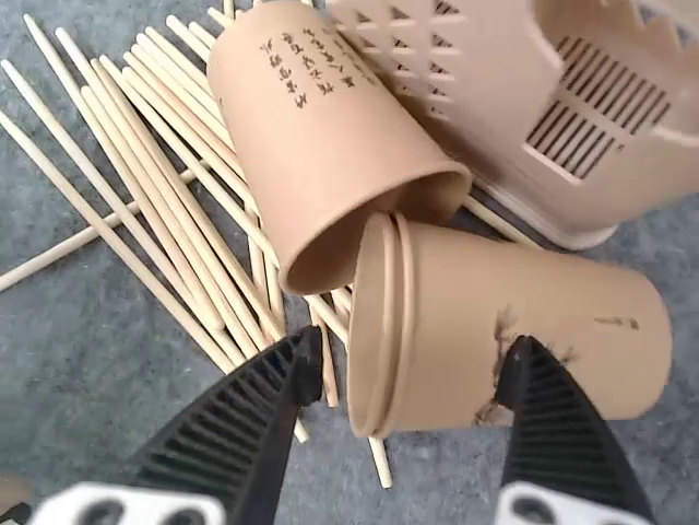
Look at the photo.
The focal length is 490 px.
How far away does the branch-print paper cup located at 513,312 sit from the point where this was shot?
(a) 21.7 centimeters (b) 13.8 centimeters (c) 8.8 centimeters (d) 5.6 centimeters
b
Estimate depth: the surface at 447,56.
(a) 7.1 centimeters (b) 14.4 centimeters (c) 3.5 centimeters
b
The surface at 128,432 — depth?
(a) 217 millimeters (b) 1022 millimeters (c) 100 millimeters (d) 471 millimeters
a
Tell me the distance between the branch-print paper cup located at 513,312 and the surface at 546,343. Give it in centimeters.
1.3 centimeters
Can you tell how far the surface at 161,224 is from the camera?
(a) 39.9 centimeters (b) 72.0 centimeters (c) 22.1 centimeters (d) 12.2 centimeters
c
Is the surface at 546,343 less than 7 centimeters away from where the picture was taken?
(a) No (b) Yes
a
